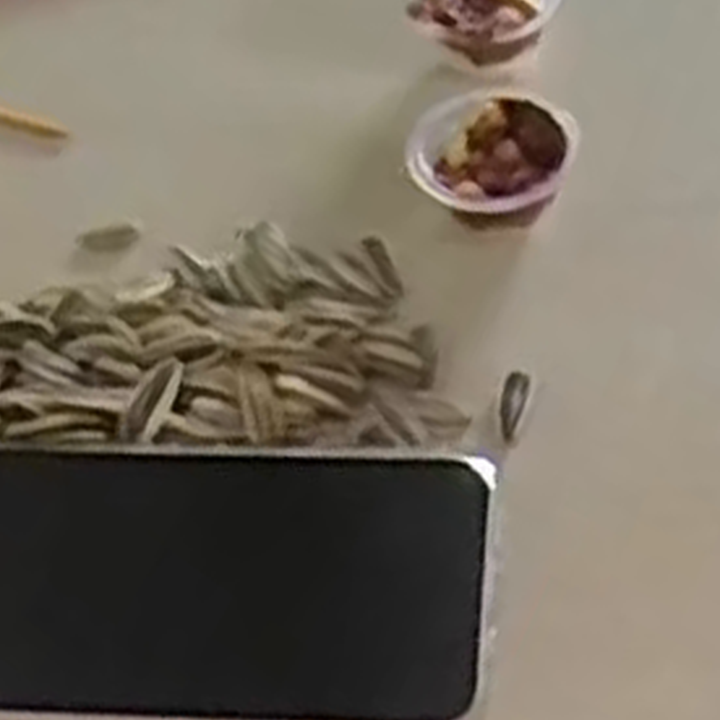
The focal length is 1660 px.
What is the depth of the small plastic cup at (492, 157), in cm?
45.2
